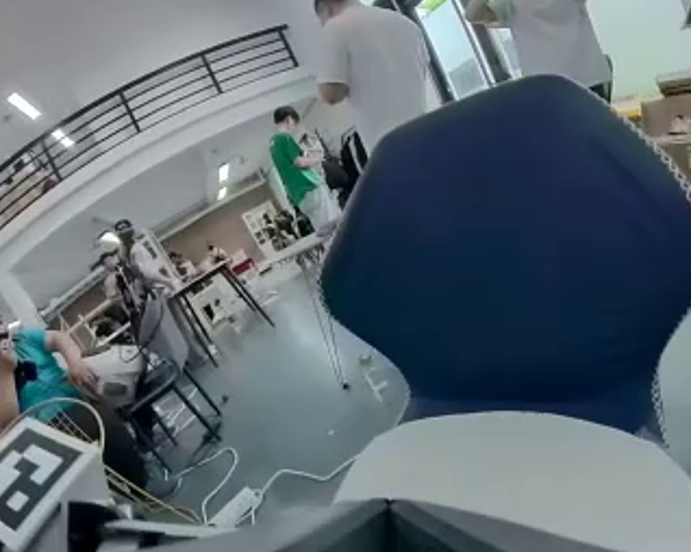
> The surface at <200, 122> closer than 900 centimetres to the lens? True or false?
True
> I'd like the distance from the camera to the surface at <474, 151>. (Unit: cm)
Around 34.5 centimetres.
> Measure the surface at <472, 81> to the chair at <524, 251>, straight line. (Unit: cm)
Best guess: 346.0 centimetres.
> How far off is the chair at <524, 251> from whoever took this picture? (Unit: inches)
That's 12.6 inches.
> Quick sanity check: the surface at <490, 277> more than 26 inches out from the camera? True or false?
False
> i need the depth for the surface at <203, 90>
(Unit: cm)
It's about 439.0 centimetres away.
